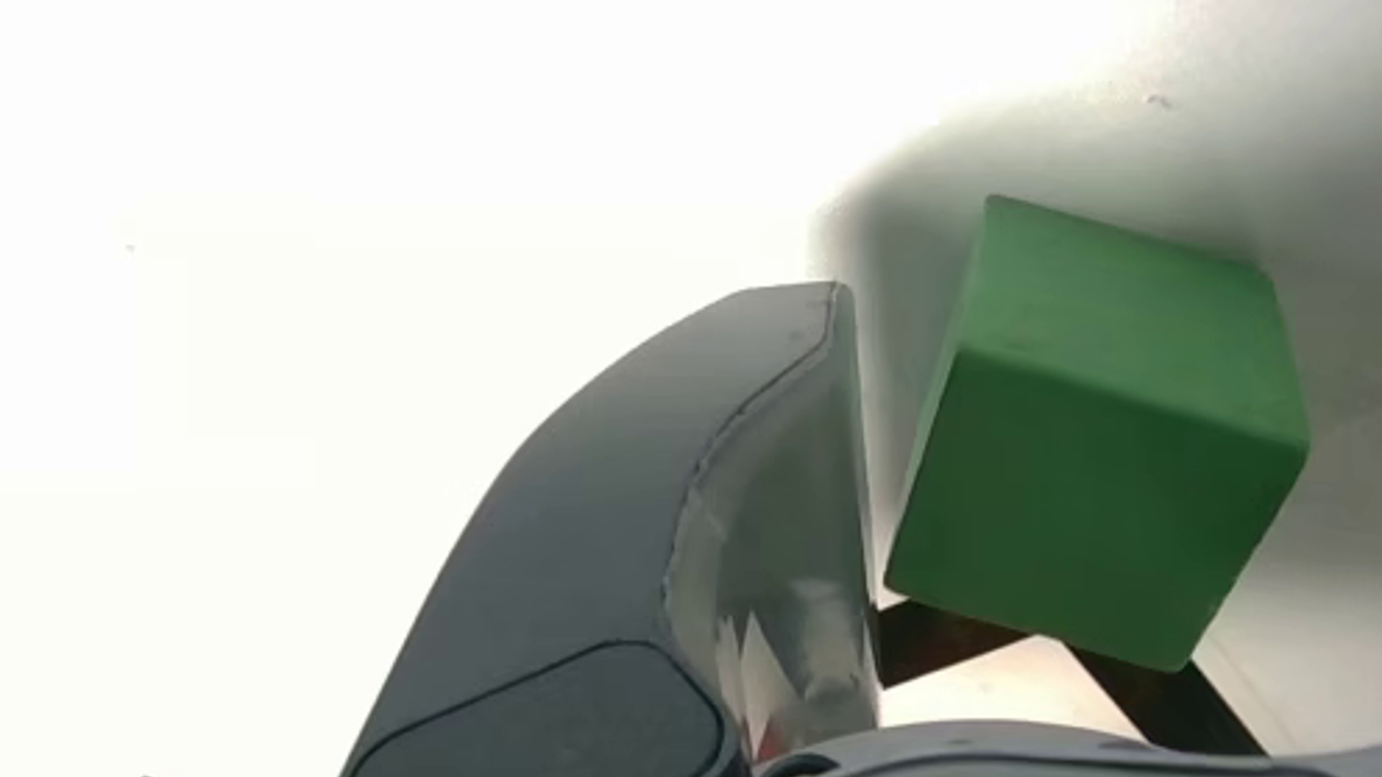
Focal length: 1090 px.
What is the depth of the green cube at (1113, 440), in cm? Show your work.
Actual size ≈ 3.8 cm
Edge pixels: (933, 390), (1284, 489)
Size in pixels = √((1284 - 933)² + (489 - 390)²) = 365 px
Depth = focal length · actual size / size in pixels = 1090 · 3.8 / 365 = 11.3 cm
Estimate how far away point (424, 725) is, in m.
0.071
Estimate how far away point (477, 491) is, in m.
0.204
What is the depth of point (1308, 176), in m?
0.139
